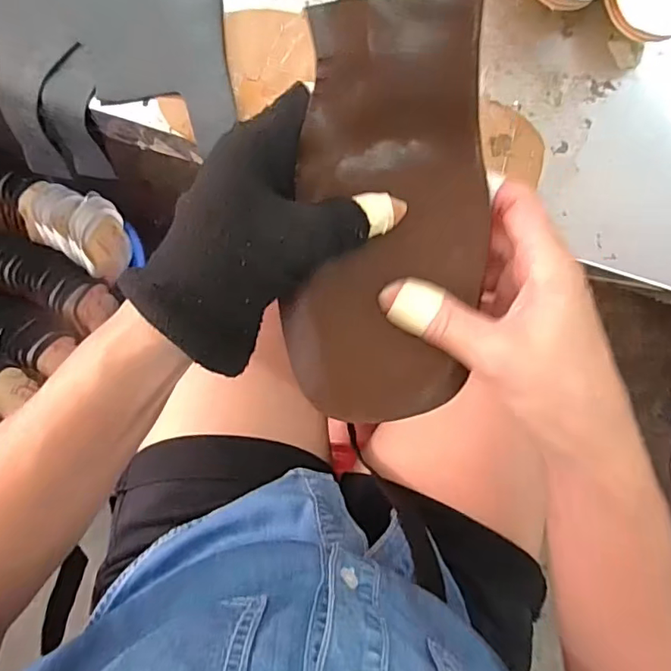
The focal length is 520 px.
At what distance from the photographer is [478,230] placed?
9.29 inches

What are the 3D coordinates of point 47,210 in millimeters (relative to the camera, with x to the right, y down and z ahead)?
(-441, -198, 773)

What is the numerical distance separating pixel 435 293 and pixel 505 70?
201mm

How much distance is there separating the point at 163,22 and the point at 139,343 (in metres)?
0.243

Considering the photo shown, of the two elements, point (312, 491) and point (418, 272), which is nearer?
point (418, 272)

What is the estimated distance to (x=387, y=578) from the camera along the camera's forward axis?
1.043ft

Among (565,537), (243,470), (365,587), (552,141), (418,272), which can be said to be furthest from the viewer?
(243,470)

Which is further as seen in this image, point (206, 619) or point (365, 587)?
point (365, 587)

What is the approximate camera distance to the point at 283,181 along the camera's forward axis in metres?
0.211

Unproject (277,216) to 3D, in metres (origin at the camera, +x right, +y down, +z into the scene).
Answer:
(-0.023, -0.049, 0.202)

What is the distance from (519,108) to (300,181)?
0.632 ft

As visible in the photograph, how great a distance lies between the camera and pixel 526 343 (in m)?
0.215

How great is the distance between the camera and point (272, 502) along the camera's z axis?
1.337 ft

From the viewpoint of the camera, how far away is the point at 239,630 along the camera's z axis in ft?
0.804

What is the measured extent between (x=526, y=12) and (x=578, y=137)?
0.310 feet

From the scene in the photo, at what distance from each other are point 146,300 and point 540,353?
15.9 centimetres

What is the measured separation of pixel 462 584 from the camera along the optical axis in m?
0.414

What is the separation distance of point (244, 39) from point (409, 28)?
0.176 m

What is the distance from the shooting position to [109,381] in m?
0.216

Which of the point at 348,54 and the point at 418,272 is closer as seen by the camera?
the point at 348,54

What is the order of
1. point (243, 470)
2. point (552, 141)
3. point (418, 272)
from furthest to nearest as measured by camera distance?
1. point (243, 470)
2. point (552, 141)
3. point (418, 272)

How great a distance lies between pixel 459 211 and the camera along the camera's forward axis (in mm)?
233

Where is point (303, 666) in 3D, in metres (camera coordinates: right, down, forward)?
(-0.013, 0.134, 0.235)
